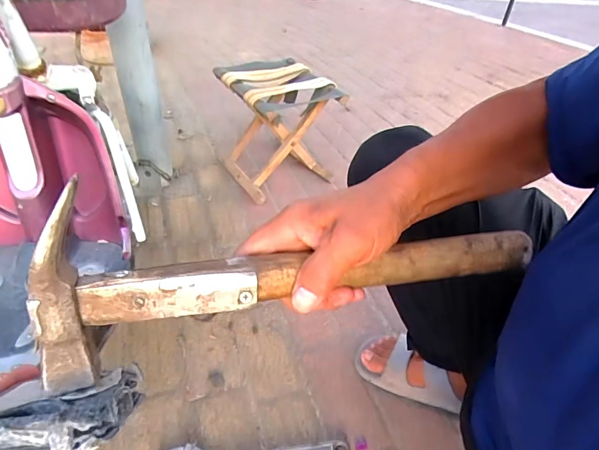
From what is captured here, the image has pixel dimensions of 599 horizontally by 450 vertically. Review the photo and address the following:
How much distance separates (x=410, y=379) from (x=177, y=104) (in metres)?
1.384

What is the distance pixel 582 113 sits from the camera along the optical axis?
295 millimetres

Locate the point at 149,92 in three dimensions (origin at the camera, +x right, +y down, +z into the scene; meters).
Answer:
(-0.381, -0.336, 0.992)

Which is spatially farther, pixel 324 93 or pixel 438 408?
pixel 324 93

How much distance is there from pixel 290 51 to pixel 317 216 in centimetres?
212.9

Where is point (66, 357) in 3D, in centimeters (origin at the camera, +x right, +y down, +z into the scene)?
(-14.7, 8.4, 24.8)

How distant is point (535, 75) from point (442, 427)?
2.352 m

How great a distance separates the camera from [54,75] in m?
0.604

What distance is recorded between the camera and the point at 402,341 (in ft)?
2.340

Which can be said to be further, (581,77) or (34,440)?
(581,77)

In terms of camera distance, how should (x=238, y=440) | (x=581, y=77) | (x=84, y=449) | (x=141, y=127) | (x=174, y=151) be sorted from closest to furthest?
(x=84, y=449) < (x=581, y=77) < (x=238, y=440) < (x=141, y=127) < (x=174, y=151)

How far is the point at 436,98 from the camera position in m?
1.865

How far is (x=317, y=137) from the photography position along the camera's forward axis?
1.372 meters

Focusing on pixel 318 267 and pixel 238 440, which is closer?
pixel 318 267

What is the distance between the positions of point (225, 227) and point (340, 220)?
2.485 feet

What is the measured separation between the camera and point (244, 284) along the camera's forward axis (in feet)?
0.902

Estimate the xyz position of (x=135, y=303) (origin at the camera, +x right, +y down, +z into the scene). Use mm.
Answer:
(-106, 51, 255)

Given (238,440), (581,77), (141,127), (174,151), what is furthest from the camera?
(174,151)

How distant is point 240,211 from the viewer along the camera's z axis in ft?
3.421

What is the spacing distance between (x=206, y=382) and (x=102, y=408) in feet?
1.537

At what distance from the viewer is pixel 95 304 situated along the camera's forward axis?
24.8 centimetres

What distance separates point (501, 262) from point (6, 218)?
716 mm

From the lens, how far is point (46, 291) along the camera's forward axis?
0.756 feet
